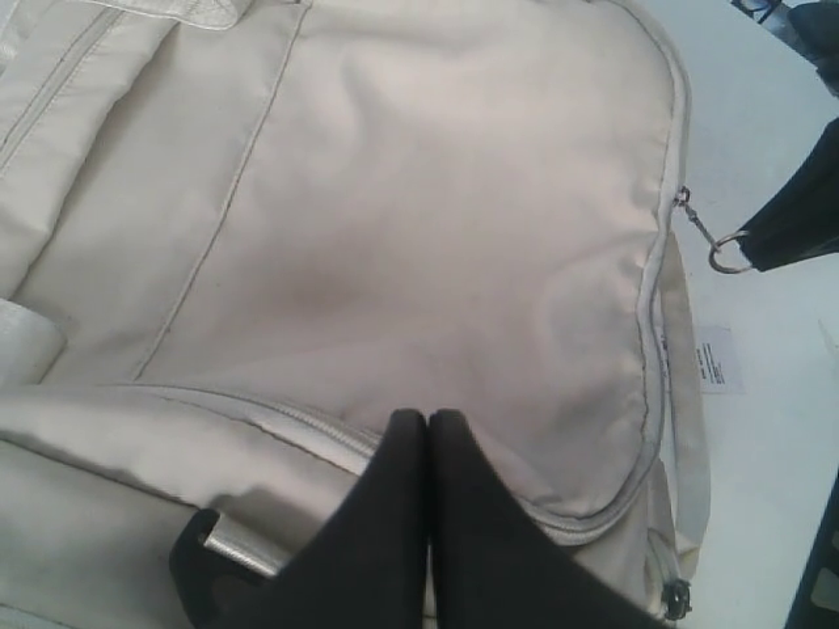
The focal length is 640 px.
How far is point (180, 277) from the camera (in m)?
0.300
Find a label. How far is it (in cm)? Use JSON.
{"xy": [717, 361], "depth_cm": 46.5}
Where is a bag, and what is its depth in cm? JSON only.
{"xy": [336, 235], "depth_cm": 33.0}
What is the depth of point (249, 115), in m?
0.331
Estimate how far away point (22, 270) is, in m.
0.276
